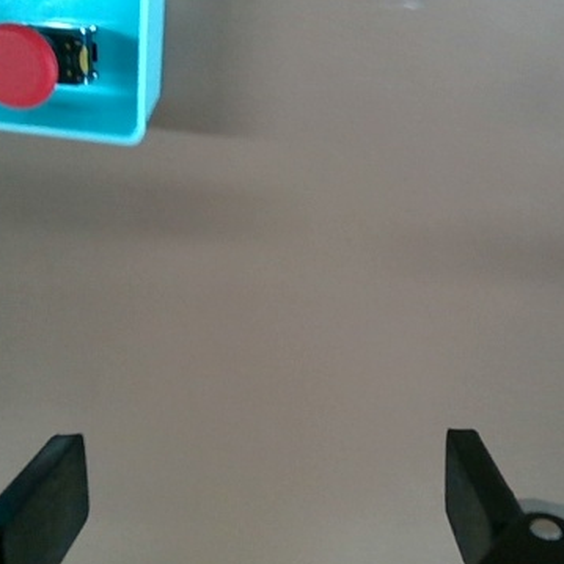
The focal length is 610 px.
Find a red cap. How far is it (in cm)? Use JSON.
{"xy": [14, 66], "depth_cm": 27.7}
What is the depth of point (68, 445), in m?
0.140
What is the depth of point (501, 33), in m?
0.353
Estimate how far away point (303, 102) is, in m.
0.365
